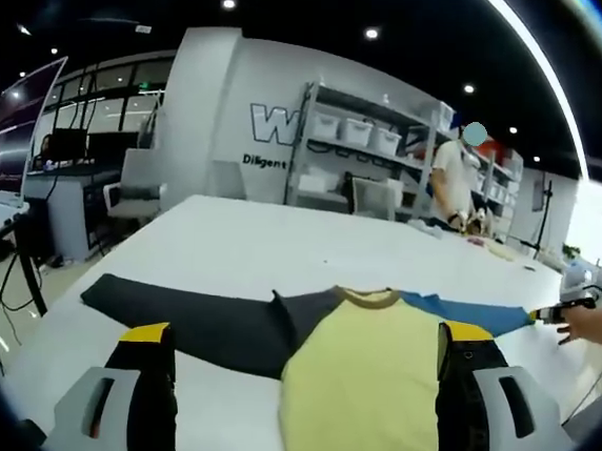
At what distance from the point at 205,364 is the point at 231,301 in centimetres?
12.1

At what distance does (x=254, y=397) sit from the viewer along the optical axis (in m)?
0.162

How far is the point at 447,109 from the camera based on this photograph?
2.208m

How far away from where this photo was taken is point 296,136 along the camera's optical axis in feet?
8.131

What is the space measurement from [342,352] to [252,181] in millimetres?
2471

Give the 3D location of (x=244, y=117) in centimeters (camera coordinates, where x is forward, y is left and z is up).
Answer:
(230.7, 65.6, 124.5)

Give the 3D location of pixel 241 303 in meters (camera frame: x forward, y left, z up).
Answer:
(0.306, 0.088, -0.113)

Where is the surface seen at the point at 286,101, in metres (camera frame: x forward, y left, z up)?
(2.351, 0.179, 1.464)

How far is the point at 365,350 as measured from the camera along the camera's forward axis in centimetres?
24.2

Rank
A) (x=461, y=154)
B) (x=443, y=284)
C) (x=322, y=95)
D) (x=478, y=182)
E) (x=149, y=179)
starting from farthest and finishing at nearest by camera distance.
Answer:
(x=478, y=182)
(x=322, y=95)
(x=149, y=179)
(x=461, y=154)
(x=443, y=284)

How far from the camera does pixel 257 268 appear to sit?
0.422 metres

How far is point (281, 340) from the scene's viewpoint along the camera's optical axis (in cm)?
24.8

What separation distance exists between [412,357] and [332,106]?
2.736 m

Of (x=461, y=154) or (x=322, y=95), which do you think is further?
(x=322, y=95)

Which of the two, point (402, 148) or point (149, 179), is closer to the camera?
point (149, 179)

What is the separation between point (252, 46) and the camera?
205.0cm

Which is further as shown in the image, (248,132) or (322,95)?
(248,132)

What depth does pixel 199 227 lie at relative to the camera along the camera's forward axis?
57.1cm

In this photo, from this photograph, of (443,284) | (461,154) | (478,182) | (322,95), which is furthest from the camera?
(478,182)

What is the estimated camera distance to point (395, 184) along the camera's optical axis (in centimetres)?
233.7

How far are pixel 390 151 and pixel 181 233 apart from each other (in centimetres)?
221.7

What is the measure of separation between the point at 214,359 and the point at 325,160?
8.636ft

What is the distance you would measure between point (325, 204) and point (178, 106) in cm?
198.8
